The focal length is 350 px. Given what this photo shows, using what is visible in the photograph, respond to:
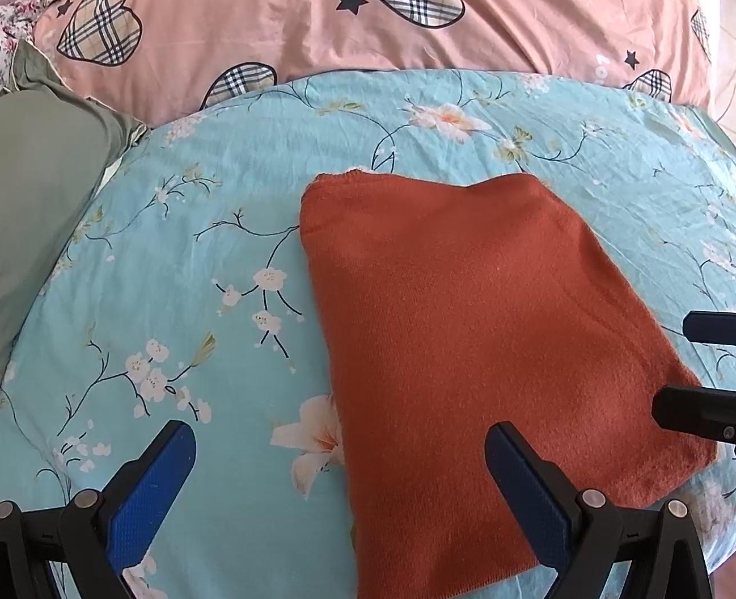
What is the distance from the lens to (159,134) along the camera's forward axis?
45.6cm

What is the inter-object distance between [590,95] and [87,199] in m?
0.844

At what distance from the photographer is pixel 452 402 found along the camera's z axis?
0.531ft

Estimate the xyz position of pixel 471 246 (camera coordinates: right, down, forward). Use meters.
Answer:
(0.068, -0.035, 0.223)

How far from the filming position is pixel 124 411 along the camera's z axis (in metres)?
0.207

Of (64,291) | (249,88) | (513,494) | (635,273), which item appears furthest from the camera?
(249,88)

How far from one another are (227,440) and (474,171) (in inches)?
14.17

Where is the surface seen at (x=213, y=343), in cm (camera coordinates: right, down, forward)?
(-11.6, 3.2, 24.5)

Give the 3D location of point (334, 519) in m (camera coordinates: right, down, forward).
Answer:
(-0.016, 0.117, 0.161)

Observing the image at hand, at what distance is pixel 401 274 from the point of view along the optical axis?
210mm

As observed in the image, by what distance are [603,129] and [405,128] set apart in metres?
0.312

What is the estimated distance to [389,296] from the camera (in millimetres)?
199

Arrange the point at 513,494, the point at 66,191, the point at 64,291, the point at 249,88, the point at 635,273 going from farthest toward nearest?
the point at 249,88 > the point at 66,191 > the point at 64,291 > the point at 635,273 > the point at 513,494

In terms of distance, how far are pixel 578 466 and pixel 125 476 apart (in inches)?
7.57

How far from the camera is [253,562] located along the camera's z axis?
14.5cm

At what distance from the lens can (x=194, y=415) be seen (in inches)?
8.16

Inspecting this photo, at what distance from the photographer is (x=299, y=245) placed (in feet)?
0.990

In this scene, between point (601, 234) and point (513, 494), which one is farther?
point (601, 234)

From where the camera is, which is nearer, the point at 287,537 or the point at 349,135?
the point at 287,537

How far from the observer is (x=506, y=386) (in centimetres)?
16.7

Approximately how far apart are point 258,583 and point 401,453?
0.362ft

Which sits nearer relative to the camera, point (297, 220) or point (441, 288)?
point (441, 288)

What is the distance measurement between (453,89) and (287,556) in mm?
589
